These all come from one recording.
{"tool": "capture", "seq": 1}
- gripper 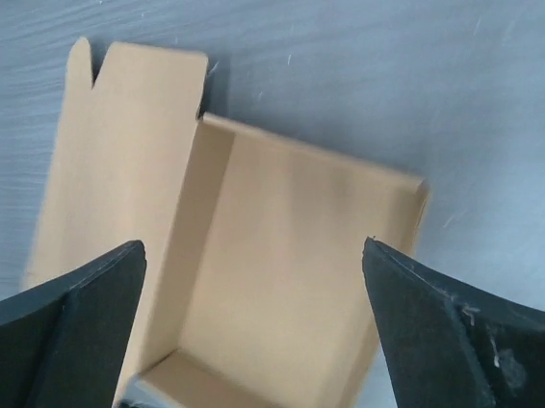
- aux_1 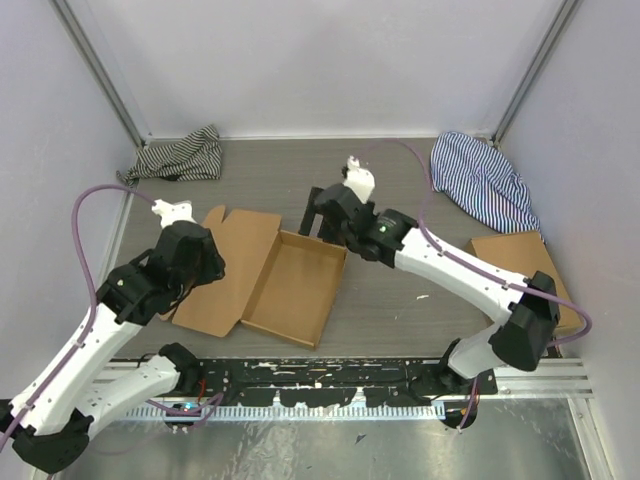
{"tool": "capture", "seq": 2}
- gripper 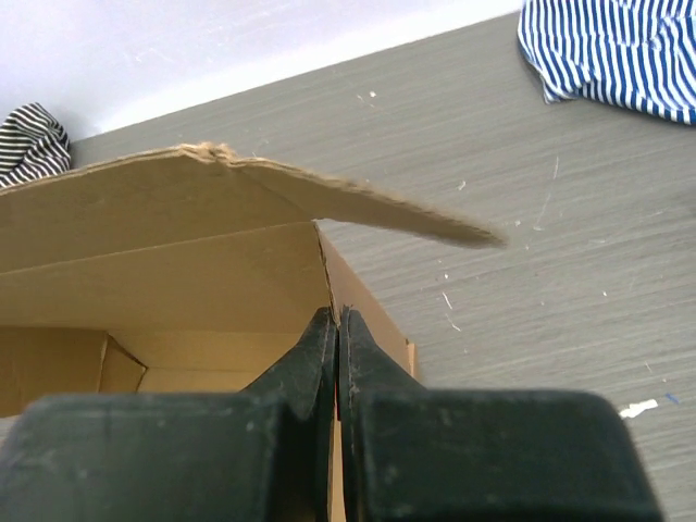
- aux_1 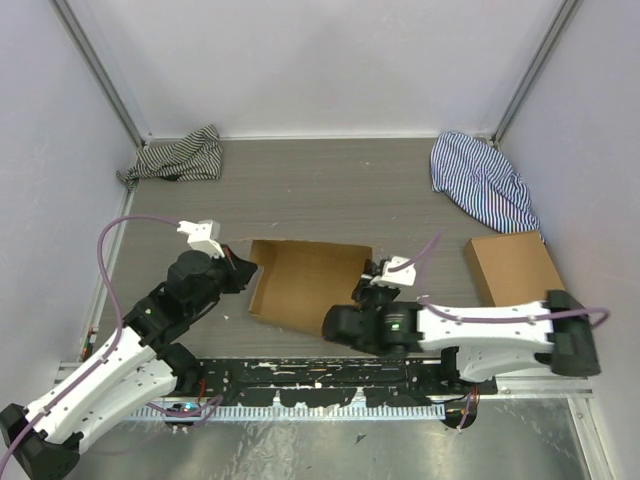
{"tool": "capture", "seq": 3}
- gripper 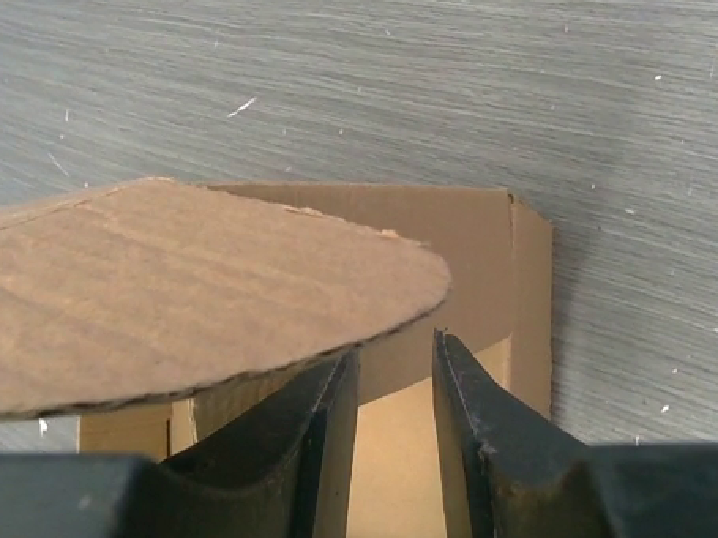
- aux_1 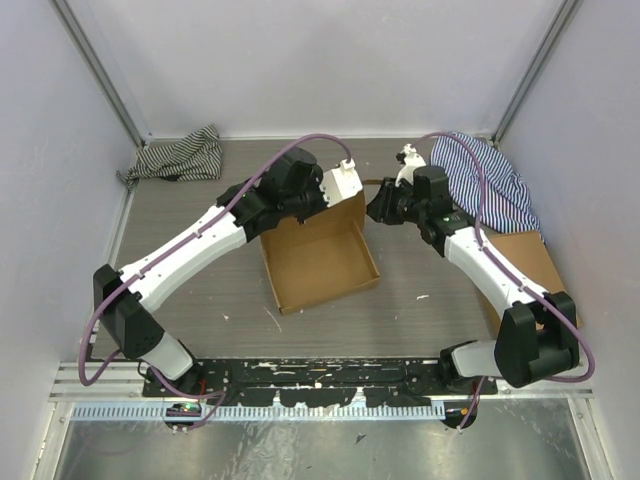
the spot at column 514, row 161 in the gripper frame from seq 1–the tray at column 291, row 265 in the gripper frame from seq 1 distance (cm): 20.0
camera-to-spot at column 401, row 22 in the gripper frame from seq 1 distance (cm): 31.4
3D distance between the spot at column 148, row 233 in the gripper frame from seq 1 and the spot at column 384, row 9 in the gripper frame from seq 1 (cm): 28.9
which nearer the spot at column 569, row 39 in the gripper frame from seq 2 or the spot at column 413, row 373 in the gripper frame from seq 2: spot at column 413, row 373 in the gripper frame from seq 2
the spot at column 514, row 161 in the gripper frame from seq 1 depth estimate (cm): 29.2
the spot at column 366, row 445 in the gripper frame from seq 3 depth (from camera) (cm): 34.2
